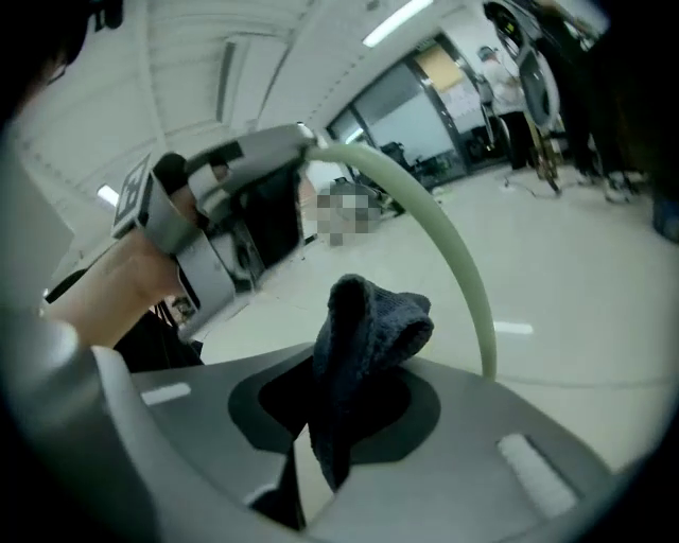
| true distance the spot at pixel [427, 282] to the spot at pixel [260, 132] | 570 mm. |
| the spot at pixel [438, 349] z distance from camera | 291 mm. |
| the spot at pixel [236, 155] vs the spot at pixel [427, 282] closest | The spot at pixel [236, 155]. |
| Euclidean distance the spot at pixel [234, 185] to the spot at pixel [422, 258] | 728 mm. |
